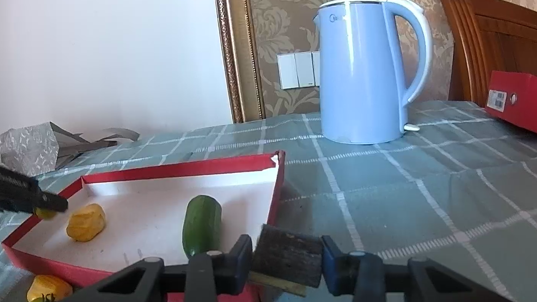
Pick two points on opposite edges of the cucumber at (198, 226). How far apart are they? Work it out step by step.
Actual span ~ 3.2 cm
Edge pixels: (183, 226), (221, 226)
Span in pixels = 221 - 183 = 38 px
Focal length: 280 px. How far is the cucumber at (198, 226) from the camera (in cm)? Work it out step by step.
Distance from the camera = focal length * actual span / span in pixels = 280 * 3.2 / 38 = 23.6 cm
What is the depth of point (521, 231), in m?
0.186
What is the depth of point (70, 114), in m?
0.751
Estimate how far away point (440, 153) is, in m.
0.359
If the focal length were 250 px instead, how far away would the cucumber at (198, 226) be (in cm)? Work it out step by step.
Distance from the camera = focal length * actual span / span in pixels = 250 * 3.2 / 38 = 21.1 cm
